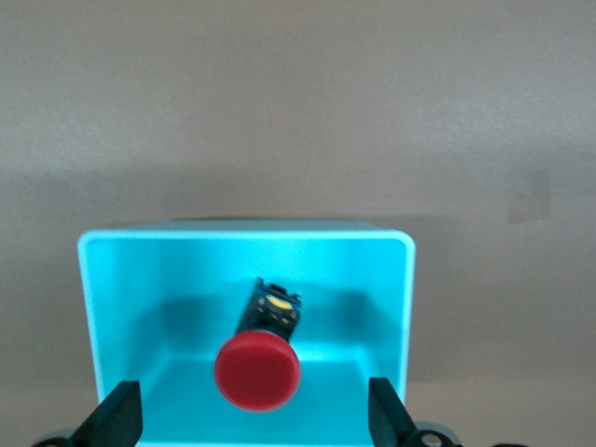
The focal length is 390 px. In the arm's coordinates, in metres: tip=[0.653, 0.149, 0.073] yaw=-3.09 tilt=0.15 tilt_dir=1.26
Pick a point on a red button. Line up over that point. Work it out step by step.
Red button: pixel (256, 368)
Spot straight below the gripper: (257, 384)
Gap right in the image ≈ 0.000 m
Gap up in the image ≈ 0.008 m
Image right, in the arm's axes = (cos(yaw), sin(yaw)) = (cos(-3.09), sin(-3.09)) = (-0.999, -0.052)
Image up, in the arm's axes = (-sin(yaw), cos(yaw)) = (0.052, -0.999)
Move = gap right * image right + gap up * image up = 0.000 * (-0.999, -0.052) + 0.008 * (0.052, -0.999) = (0.000, -0.008) m
Target = tip + move = (0.653, 0.149) + (0.000, -0.008) = (0.653, 0.141) m
Length of the move = sqrt(0.000^2 + (-0.008)^2) = 0.008 m
Lined up already (within 0.02 m)? 0.008 < 0.02, so yes
